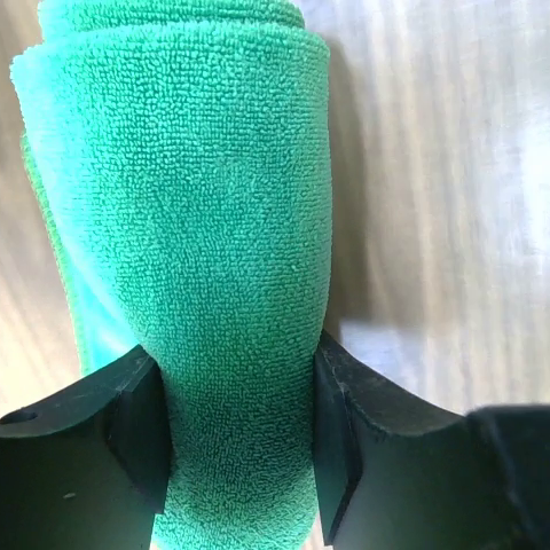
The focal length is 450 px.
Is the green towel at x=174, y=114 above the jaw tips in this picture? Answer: Yes.
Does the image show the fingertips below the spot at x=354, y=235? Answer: Yes.
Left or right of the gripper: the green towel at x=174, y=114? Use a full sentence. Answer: Compared with the jaws, the green towel at x=174, y=114 is off to the left.
